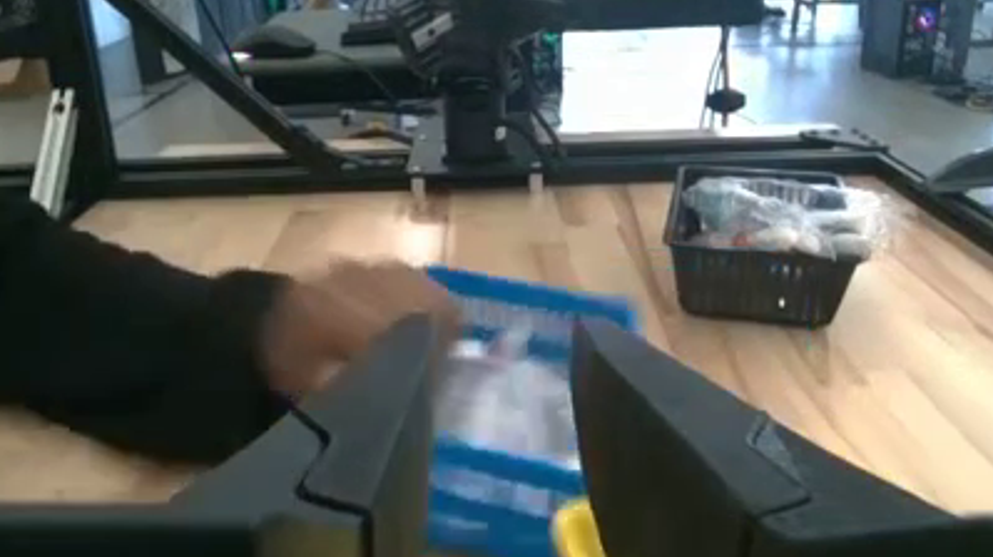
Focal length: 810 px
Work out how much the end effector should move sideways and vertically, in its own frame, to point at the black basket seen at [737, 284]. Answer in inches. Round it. 6 inches right; 6 inches down
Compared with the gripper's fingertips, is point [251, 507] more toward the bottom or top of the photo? bottom
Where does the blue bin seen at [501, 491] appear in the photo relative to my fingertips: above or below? below
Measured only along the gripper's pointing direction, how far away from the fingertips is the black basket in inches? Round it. 13 inches
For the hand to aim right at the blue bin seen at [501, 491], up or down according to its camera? down
